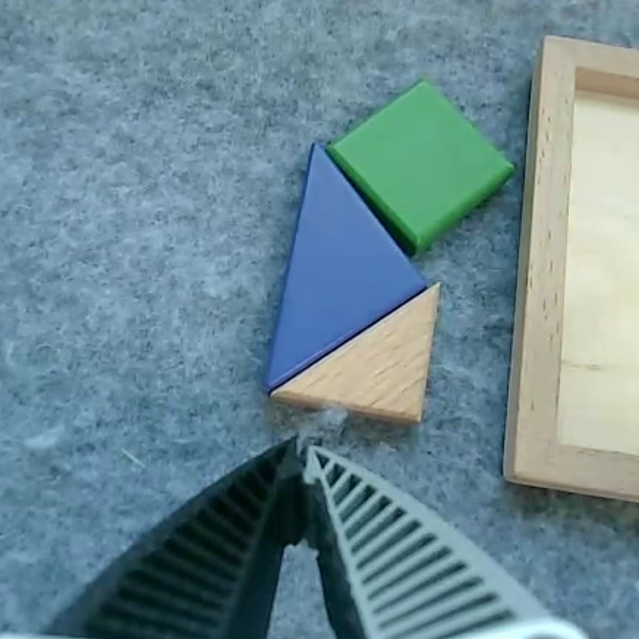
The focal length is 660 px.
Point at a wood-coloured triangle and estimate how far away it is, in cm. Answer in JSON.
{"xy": [380, 368], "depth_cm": 14.6}
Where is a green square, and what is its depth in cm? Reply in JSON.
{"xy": [419, 163], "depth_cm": 16.0}
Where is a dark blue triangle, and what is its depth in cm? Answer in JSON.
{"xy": [340, 270], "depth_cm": 15.2}
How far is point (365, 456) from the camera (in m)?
0.146
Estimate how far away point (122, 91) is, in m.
0.164
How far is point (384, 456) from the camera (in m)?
0.147
